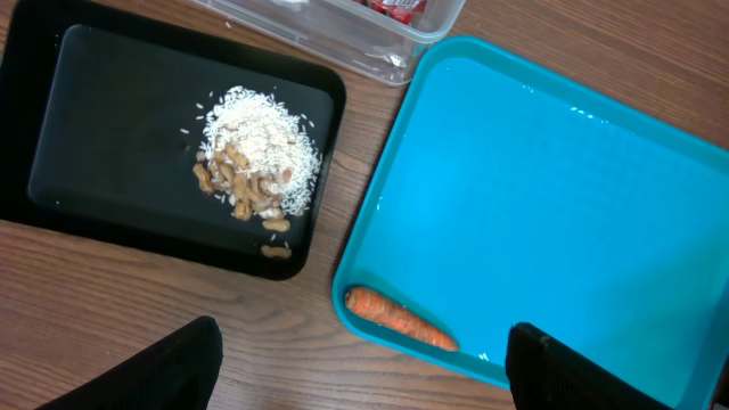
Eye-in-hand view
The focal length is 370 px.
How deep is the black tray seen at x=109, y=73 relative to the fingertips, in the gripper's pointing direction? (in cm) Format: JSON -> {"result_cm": 28.1}
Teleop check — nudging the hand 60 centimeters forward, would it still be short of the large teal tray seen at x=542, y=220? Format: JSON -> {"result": false}
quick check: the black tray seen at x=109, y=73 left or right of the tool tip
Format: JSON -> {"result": "left"}
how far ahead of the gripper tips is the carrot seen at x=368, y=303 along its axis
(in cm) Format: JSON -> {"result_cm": 19.1}
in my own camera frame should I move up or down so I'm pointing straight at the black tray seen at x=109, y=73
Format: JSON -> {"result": "up"}
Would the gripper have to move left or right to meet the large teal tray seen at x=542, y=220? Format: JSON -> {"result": "right"}
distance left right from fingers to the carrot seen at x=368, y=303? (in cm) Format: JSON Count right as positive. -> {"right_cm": 0.3}
